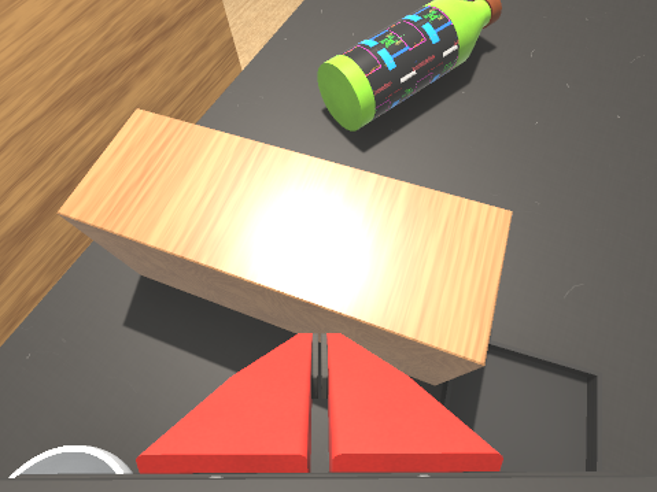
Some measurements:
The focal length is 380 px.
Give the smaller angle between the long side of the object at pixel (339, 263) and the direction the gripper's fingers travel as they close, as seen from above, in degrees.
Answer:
About 21°
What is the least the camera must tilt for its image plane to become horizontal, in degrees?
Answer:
About 25°
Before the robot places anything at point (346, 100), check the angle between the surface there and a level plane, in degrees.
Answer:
About 90°
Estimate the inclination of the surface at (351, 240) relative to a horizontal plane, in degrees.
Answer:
About 0°
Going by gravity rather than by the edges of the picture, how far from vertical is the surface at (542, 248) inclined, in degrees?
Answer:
About 90°
